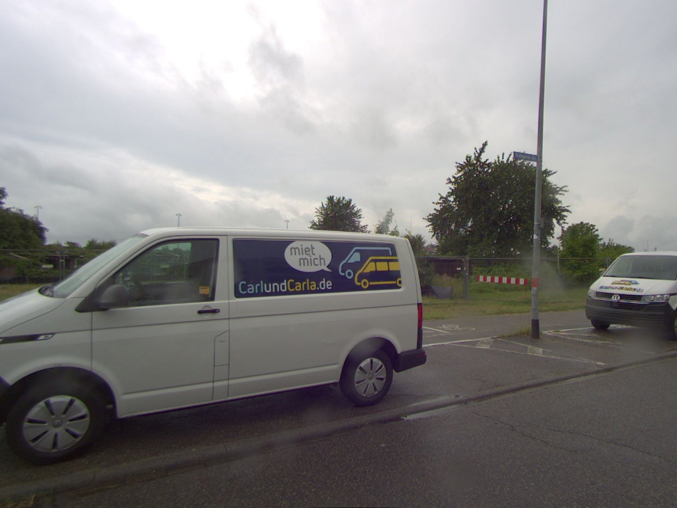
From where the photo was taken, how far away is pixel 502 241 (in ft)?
120

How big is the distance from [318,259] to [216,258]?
108cm

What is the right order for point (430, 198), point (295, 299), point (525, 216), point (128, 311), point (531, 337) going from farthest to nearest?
point (430, 198) → point (525, 216) → point (531, 337) → point (295, 299) → point (128, 311)

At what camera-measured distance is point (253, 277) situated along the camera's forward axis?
4.19 m

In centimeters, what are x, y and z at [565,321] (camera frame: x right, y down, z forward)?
(598, 170, 1070)

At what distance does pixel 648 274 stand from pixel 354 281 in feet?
27.0

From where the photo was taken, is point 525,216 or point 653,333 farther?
point 525,216

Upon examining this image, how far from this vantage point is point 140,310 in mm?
3711

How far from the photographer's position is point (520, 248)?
35633mm

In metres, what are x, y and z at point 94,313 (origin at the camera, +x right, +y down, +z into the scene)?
(-2.03, 0.48, 3.56)

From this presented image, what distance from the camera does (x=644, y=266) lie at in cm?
1071

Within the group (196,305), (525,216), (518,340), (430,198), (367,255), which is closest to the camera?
(196,305)

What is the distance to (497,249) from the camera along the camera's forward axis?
35.7 metres

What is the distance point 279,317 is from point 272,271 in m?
0.46

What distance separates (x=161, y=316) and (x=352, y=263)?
206 cm

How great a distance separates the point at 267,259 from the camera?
4.32 metres

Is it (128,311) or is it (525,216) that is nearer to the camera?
(128,311)

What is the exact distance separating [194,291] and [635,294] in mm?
9534

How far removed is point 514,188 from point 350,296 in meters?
34.3

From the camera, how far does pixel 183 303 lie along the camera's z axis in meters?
3.86

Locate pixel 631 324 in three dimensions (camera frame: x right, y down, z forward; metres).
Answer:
(7.45, 1.73, 10.29)

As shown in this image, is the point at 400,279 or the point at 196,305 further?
the point at 400,279

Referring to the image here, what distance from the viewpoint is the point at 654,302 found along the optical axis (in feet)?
29.0
